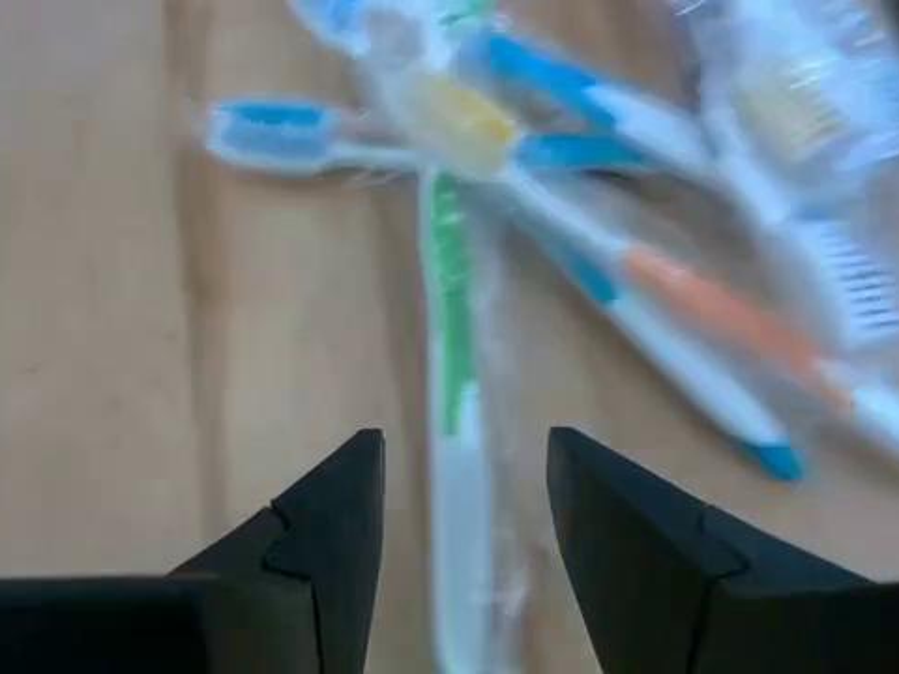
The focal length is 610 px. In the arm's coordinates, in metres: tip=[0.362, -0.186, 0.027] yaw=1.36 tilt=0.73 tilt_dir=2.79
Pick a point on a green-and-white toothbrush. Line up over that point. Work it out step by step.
Green-and-white toothbrush: at (452, 377)
Spot straight below the gripper: (439, 471)
Gap right in the image ≈ 0.003 m
Gap up in the image ≈ 0.020 m
Image right, in the arm's axes = (cos(yaw), sin(yaw)) = (cos(1.36), sin(1.36)) = (0.209, 0.978)
Image up, in the arm's axes = (-sin(yaw), cos(yaw)) = (-0.978, 0.209)
Move = gap right * image right + gap up * image up = 0.003 * (0.209, 0.978) + 0.020 * (-0.978, 0.209) = (-0.019, 0.007) m
Target = tip + move = (0.362, -0.186) + (-0.019, 0.007) = (0.343, -0.179) m
Length of the move = sqrt((-0.019)^2 + 0.007^2) = 0.02025 m
Lined up already (within 0.02 m)? 0.02025 >= 0.02, so no
